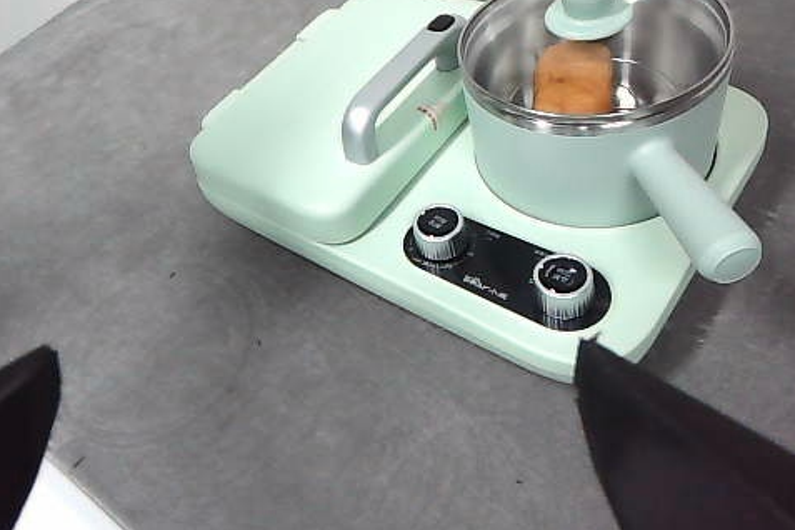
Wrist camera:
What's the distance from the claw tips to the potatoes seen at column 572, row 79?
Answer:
37.0 cm.
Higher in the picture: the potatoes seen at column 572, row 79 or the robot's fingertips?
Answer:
The potatoes seen at column 572, row 79.
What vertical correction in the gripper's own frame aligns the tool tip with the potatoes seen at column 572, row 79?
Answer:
Down 3.0 cm.
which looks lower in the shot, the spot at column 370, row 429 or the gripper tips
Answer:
The spot at column 370, row 429.
